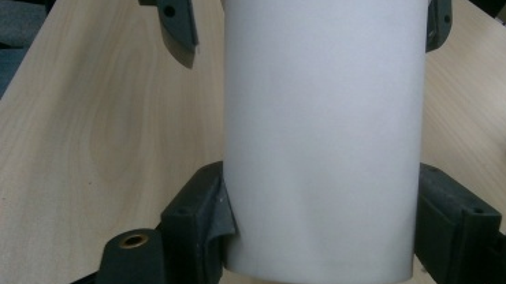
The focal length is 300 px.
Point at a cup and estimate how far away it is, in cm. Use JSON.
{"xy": [322, 134], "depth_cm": 6.5}
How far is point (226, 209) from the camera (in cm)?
7.4
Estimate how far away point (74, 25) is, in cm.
22.9
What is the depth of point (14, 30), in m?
1.184
